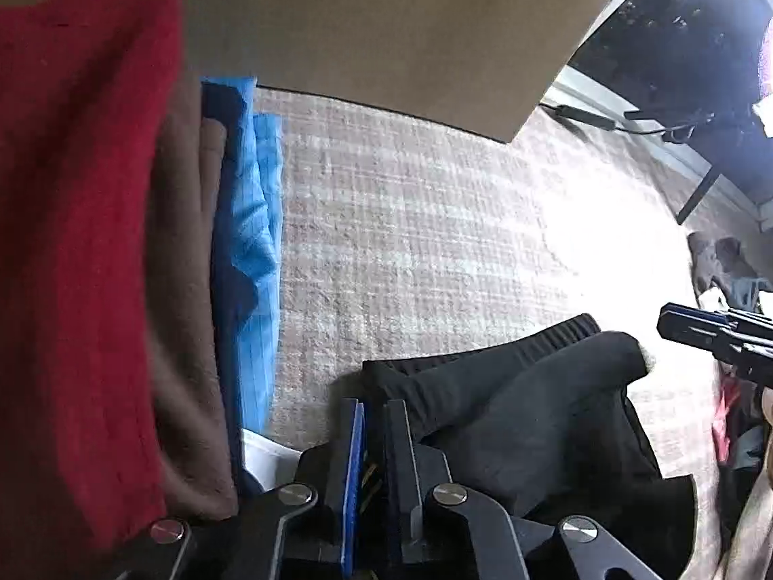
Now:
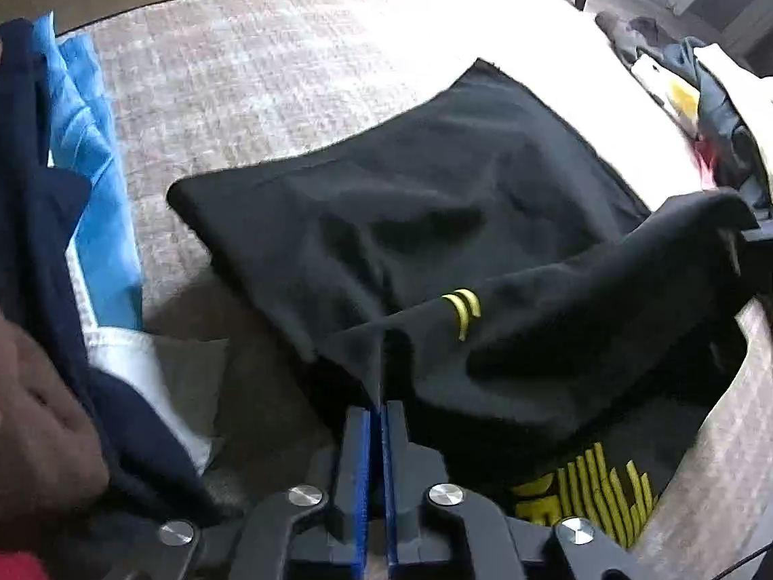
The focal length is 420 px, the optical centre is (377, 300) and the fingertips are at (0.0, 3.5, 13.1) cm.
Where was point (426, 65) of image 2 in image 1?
[537, 266]
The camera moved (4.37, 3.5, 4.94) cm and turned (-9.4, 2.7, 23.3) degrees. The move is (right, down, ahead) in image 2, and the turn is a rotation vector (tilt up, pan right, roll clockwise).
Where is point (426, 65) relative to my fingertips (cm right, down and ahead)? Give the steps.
Same point in image 1: (537, 266)
Lens distortion: too large to triangulate
Depth ≈ 23.2 cm
Right of the camera ≈ 3.1 cm
Down from the camera ≈ -14.7 cm
From the fingertips = (right, down, depth) − fingertips = (3.1, -14.7, 23.2) − (0.0, 3.5, 13.1) = (3.1, -18.2, 10.1) cm
Would the fingertips close on that exact spot? no
